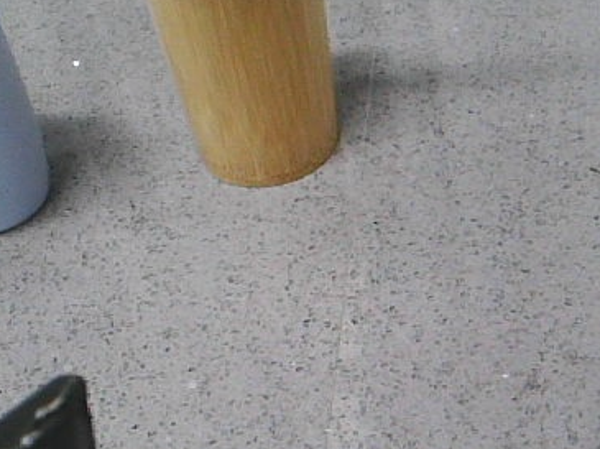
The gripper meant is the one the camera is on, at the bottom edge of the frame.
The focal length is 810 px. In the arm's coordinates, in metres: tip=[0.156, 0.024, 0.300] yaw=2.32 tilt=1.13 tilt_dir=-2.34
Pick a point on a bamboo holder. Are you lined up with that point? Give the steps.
Bamboo holder: pixel (237, 4)
Going straight down, the gripper lands: below the picture
Offset right in the picture ≈ -0.063 m
Offset up in the picture ≈ 0.245 m
Picture right, in the arm's axes = (cos(yaw), sin(yaw)) = (cos(2.32), sin(2.32)) = (-0.681, 0.732)
Picture up, in the arm's axes = (-sin(yaw), cos(yaw)) = (-0.732, -0.681)
Move = offset right × picture right + offset up × picture up = -0.063 × (-0.681, 0.732) + 0.245 × (-0.732, -0.681) = (-0.136, -0.213) m
New position = tip + move = (0.156, 0.024) + (-0.136, -0.213) = (0.020, -0.189) m
Distance to move = √((-0.136)² + (-0.213)²) = 0.253 m
Lined up (within 0.02 m)? 0.253 ≥ 0.02, so no
